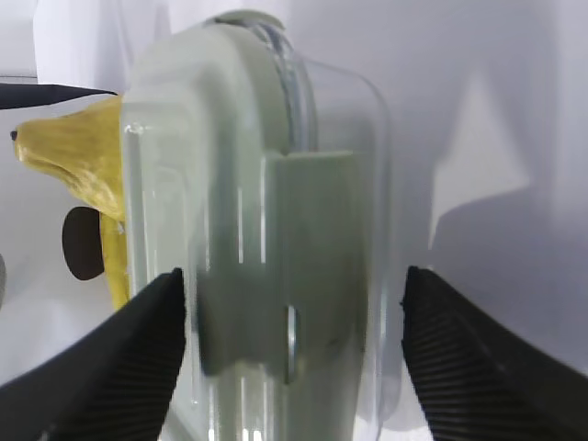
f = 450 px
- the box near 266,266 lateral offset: Left: 6 mm
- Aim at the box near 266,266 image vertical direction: Up
